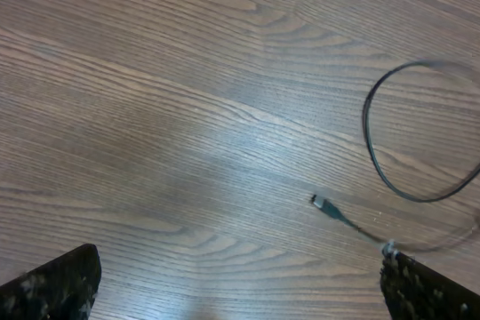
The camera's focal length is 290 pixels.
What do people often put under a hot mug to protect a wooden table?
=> a coaster
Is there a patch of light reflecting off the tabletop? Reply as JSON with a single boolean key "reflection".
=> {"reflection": true}
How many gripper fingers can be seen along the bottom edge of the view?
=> two
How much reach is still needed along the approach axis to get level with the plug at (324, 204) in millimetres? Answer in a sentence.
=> Projected onto the approach axis, the distance from the fingertips to the plug at (324, 204) comes to 238 millimeters.
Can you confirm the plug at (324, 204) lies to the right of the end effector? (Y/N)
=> Y.
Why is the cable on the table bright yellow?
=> The cable is actually black, not bright yellow.
